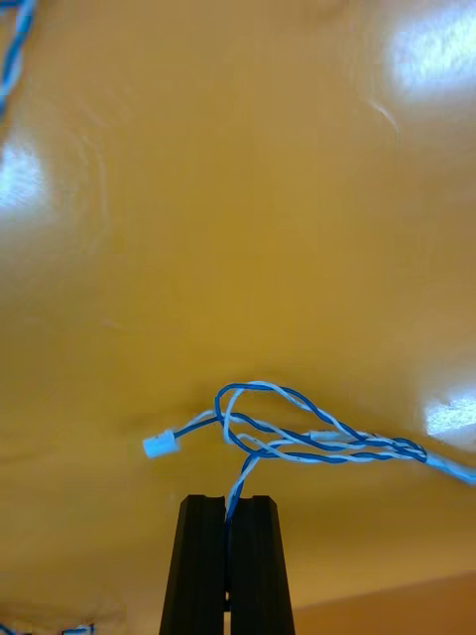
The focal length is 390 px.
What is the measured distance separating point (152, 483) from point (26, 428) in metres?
0.042

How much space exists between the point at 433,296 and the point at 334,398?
3.9cm

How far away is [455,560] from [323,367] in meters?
0.094

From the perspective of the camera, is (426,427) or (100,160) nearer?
(100,160)

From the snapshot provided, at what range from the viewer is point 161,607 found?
14.3 centimetres

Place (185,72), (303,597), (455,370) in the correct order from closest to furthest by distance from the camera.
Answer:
(185,72) < (455,370) < (303,597)

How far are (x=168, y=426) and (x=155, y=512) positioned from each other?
0.112 feet

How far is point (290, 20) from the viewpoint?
8.2 cm

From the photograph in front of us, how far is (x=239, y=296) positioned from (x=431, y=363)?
5.8 cm

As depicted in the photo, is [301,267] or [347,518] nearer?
[301,267]

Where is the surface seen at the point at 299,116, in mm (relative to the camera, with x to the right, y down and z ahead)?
(16, -46, 88)

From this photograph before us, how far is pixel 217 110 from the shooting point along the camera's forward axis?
88 millimetres

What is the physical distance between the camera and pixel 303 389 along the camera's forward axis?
112mm

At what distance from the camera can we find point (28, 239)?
9.6cm

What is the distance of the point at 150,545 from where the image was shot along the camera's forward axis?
0.132 m

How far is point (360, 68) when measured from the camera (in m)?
0.085

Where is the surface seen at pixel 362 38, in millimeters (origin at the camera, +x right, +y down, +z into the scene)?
(29, -60, 83)

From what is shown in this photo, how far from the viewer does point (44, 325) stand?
0.104 m

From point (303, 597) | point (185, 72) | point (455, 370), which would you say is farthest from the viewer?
point (303, 597)

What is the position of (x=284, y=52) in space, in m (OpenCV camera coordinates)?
(0.012, -0.057, 0.084)

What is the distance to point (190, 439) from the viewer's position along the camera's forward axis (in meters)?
0.117

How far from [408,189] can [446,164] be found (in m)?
0.010

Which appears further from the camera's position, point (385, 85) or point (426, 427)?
point (426, 427)
